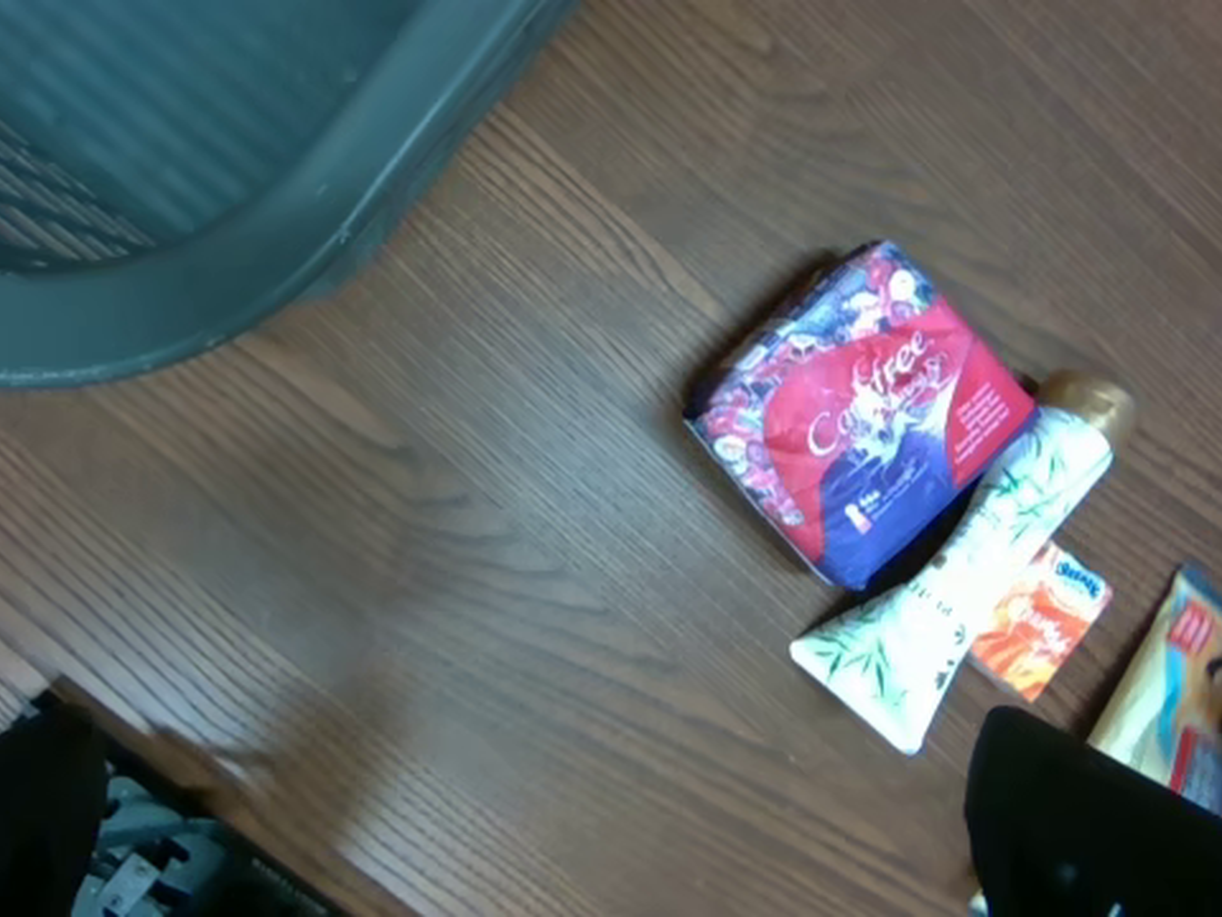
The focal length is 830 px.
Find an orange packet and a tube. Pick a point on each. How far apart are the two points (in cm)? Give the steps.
Orange packet: pixel (1055, 602), depth ≈ 42.6 cm
Tube: pixel (884, 653), depth ≈ 40.4 cm
Gap in the image plane ≈ 10.1 cm
Depth gap = 42.6 − 40.4 = 2.2 cm
Total distance = √(gap in the image plane² + depth gap²) = √(10.1² + 2.2²) = 10.3 cm
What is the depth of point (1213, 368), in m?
0.468
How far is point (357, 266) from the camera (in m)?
0.398
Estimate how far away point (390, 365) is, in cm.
41.2
